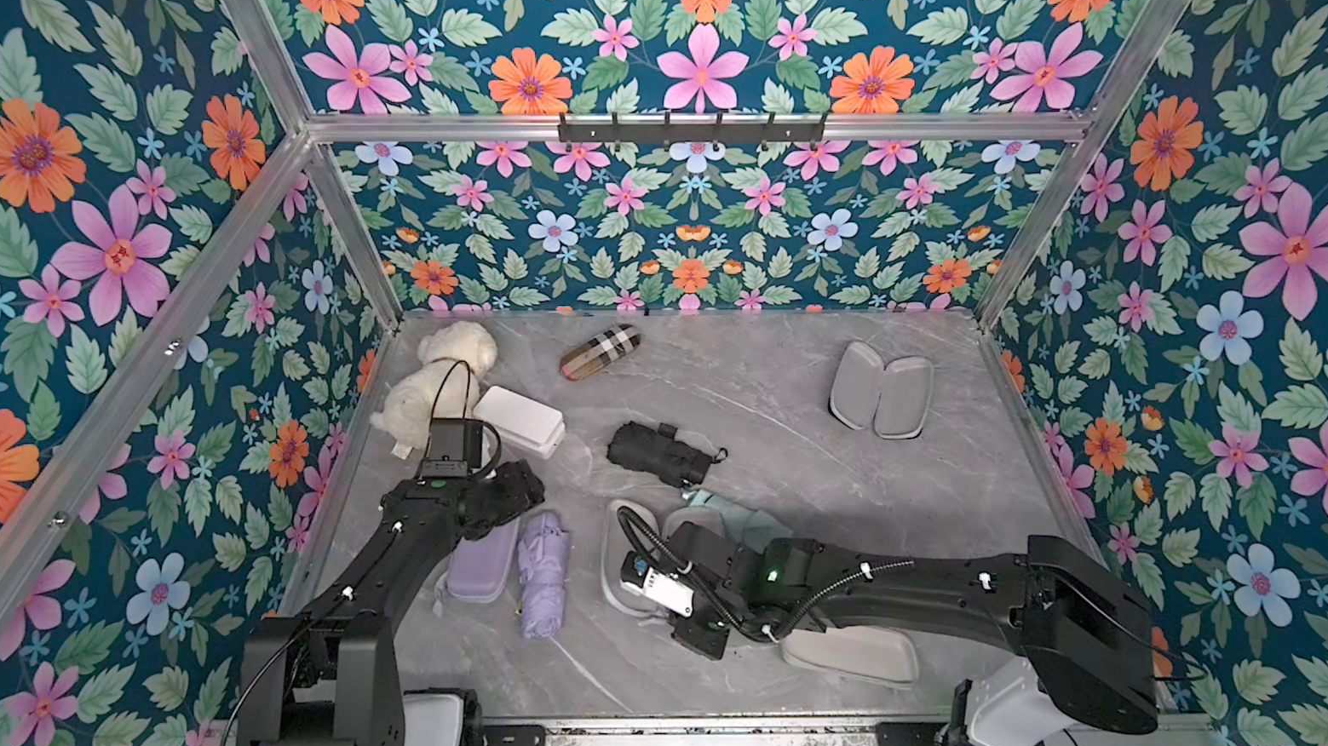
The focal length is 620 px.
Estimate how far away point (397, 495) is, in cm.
63.3
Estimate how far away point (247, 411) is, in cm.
86.6
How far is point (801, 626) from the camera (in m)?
0.577
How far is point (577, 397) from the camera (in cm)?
110.1
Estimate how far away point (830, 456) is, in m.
1.028
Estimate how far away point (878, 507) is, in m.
0.967
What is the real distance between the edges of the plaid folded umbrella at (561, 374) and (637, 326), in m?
0.166
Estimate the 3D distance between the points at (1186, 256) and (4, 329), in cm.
128.9
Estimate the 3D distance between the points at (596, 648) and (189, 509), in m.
0.534
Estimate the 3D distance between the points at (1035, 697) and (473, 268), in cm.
105.2
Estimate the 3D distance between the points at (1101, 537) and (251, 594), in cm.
126.4
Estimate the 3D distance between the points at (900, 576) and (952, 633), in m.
0.054
